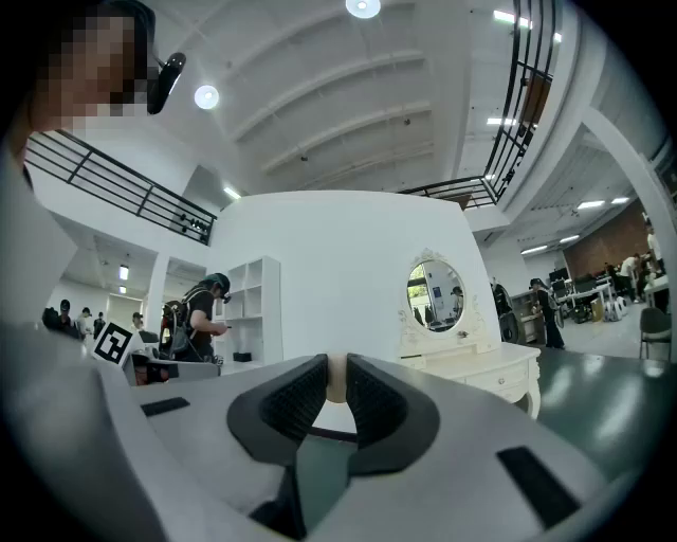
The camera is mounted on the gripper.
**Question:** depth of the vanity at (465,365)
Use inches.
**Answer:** 29.5 inches from the camera.

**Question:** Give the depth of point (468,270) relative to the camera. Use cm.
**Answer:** About 109.5 centimetres from the camera.

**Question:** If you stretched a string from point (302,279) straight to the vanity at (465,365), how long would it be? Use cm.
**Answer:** My estimate is 157.8 centimetres.

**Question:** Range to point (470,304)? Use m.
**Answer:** Roughly 1.009 metres.

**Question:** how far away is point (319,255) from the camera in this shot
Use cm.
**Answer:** It's roughly 167.3 centimetres from the lens.

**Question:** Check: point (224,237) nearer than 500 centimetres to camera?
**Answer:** yes

